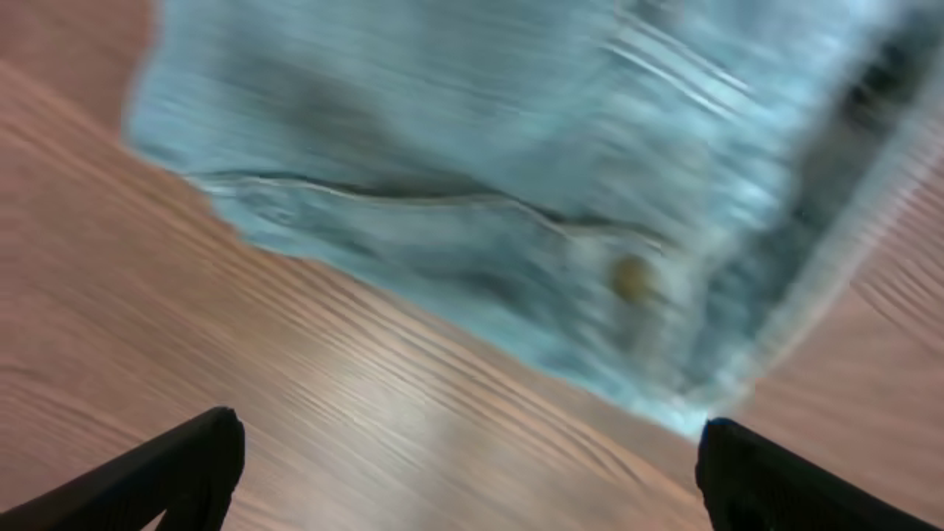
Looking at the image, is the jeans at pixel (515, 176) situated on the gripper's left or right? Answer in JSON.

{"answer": "right"}

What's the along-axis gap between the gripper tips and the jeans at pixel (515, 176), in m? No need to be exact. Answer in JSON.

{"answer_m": 0.14}

